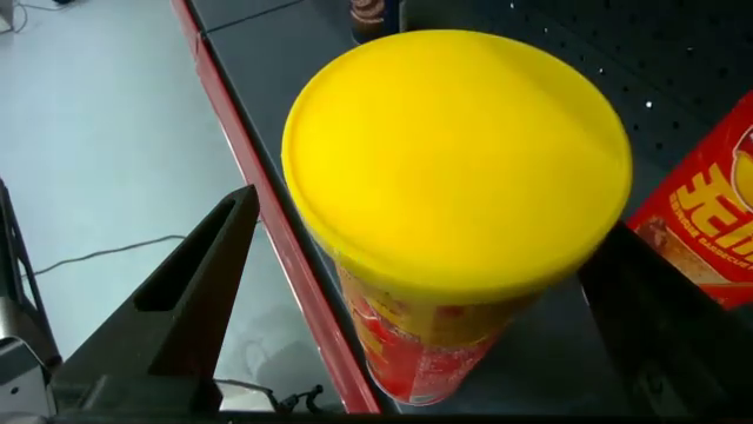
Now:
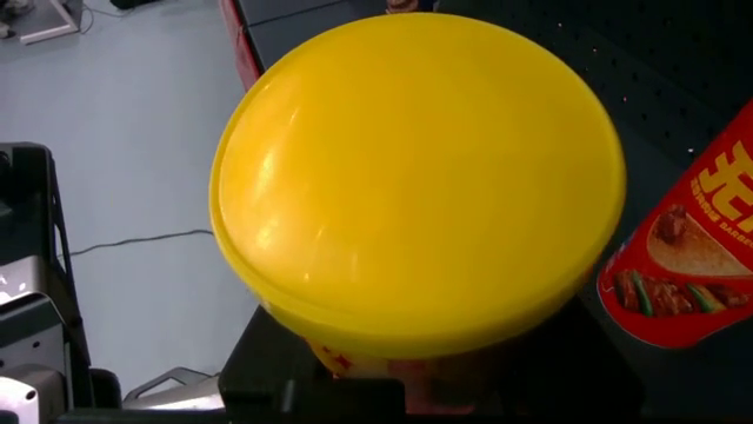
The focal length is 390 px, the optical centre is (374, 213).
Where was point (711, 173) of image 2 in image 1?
[689, 191]
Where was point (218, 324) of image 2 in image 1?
hidden
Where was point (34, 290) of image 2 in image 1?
[7, 334]
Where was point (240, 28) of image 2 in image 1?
[198, 35]
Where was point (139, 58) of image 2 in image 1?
[85, 57]
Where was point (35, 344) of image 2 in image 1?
[14, 390]
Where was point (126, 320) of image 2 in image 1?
hidden
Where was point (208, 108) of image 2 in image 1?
[168, 108]
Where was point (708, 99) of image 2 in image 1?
[672, 95]
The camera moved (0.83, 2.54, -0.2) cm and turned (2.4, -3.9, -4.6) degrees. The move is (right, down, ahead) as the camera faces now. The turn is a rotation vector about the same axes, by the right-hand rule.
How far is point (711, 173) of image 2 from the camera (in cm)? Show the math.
Match in image 1: (689, 191)
Lens distortion: small
Corrected for the turn = (689, 191) rotated by (-2.4, 3.9, 4.6) degrees = (736, 234)
Shift in y = 234 - 173 = 61 px
Pixels from centre = 234 - 213 = 21 px
Depth = (focal length × move down - pixels from centre × move ahead) / shift = (390 × 2.54 - 21 × (-0.2)) / 61 = (990.6 - (-4.2)) / 61 = 994.8 / 61 = 16.3 cm
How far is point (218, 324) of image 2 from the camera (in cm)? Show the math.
Match in image 1: hidden, so can't triangulate
Depth ≈ 120.9 cm
